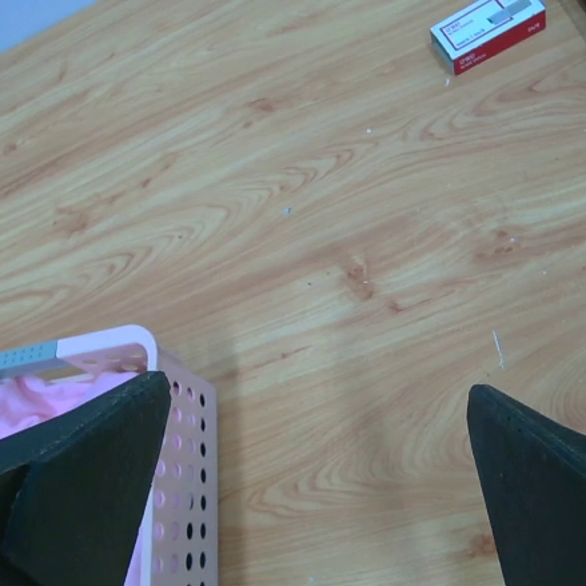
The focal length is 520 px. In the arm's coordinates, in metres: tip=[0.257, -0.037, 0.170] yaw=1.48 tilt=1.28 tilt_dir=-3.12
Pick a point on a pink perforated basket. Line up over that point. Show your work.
Pink perforated basket: at (178, 539)
Going straight down, the gripper lands at: (411, 465)
Offset right in the picture ≈ -0.109 m
Offset up in the picture ≈ -0.042 m
Picture right, in the arm's axes = (cos(yaw), sin(yaw)) = (cos(1.48), sin(1.48)) = (0.091, 0.996)
Picture up, in the arm's axes = (-sin(yaw), cos(yaw)) = (-0.996, 0.091)
Move = offset right * picture right + offset up * picture up = -0.109 * (0.091, 0.996) + (-0.042) * (-0.996, 0.091) = (0.032, -0.112) m
Target = tip + move = (0.257, -0.037) + (0.032, -0.112) = (0.289, -0.149) m
Distance to move = sqrt(0.032^2 + (-0.112)^2) = 0.116 m
Lined up to begin with (within 0.02 m)? 0.116 >= 0.02, so no
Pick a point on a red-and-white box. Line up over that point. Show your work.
Red-and-white box: at (483, 30)
Going straight down, the gripper lands at: (411, 465)
Offset right in the picture ≈ 0.066 m
Offset up in the picture ≈ 0.286 m
Picture right, in the arm's axes = (cos(yaw), sin(yaw)) = (cos(1.48), sin(1.48)) = (0.091, 0.996)
Picture up, in the arm's axes = (-sin(yaw), cos(yaw)) = (-0.996, 0.091)
Move = offset right * picture right + offset up * picture up = 0.066 * (0.091, 0.996) + 0.286 * (-0.996, 0.091) = (-0.279, 0.092) m
Target = tip + move = (0.257, -0.037) + (-0.279, 0.092) = (-0.022, 0.055) m
Distance to move = sqrt((-0.279)^2 + 0.092^2) = 0.294 m
Lined up to begin with (within 0.02 m)? 0.294 >= 0.02, so no
